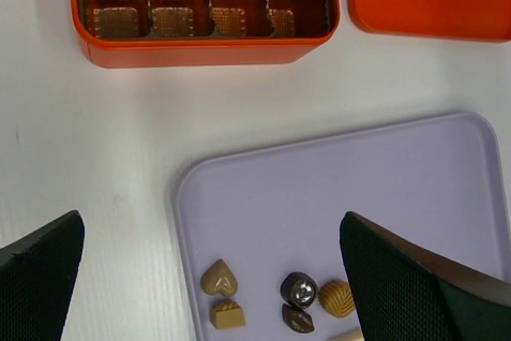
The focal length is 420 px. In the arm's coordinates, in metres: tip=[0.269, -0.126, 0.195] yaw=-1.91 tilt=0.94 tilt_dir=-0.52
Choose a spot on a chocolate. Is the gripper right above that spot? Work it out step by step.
Chocolate: at (297, 320)
Spot straight below the gripper: (157, 206)
Error right in the image ≈ 0.112 m
Error up in the image ≈ -0.093 m
Image right, in the arm's axes = (cos(yaw), sin(yaw)) = (cos(-1.91), sin(-1.91)) = (-0.333, -0.943)
Image up, in the arm's axes = (-sin(yaw), cos(yaw)) = (0.943, -0.333)
Move = error right × image right + error up × image up = 0.112 × (-0.333, -0.943) + (-0.093) × (0.943, -0.333) = (-0.125, -0.075) m
New position = tip + move = (0.269, -0.126) + (-0.125, -0.075) = (0.144, -0.201) m
Distance to move = √((-0.125)² + (-0.075)²) = 0.146 m
Lined up (within 0.02 m)? 0.146 ≥ 0.02, so no
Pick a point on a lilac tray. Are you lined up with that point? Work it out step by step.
Lilac tray: at (264, 210)
Spot straight below the gripper: (157, 206)
Error right in the image ≈ 0.086 m
Error up in the image ≈ -0.004 m
Image right, in the arm's axes = (cos(yaw), sin(yaw)) = (cos(-1.91), sin(-1.91)) = (-0.333, -0.943)
Image up, in the arm's axes = (-sin(yaw), cos(yaw)) = (0.943, -0.333)
Move = error right × image right + error up × image up = 0.086 × (-0.333, -0.943) + (-0.004) × (0.943, -0.333) = (-0.032, -0.080) m
New position = tip + move = (0.269, -0.126) + (-0.032, -0.080) = (0.237, -0.206) m
Distance to move = √((-0.032)² + (-0.080)²) = 0.086 m
Lined up (within 0.02 m)? 0.086 ≥ 0.02, so no
